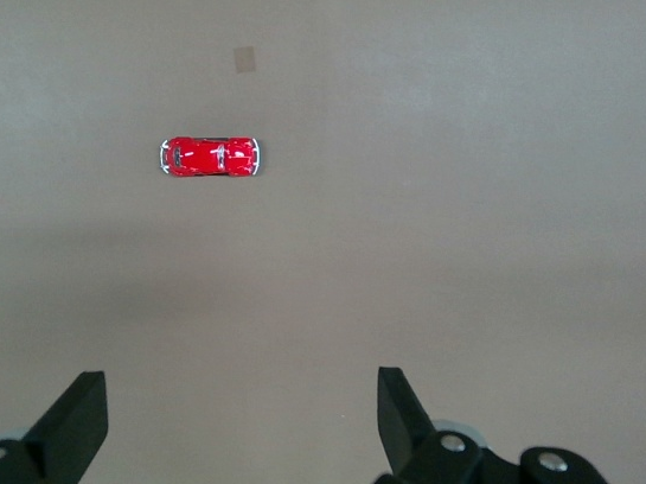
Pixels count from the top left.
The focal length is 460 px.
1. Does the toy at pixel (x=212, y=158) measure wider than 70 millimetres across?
No.
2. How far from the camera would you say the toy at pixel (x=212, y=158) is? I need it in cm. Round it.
53 centimetres.
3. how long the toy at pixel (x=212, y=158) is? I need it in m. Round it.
0.12 metres.
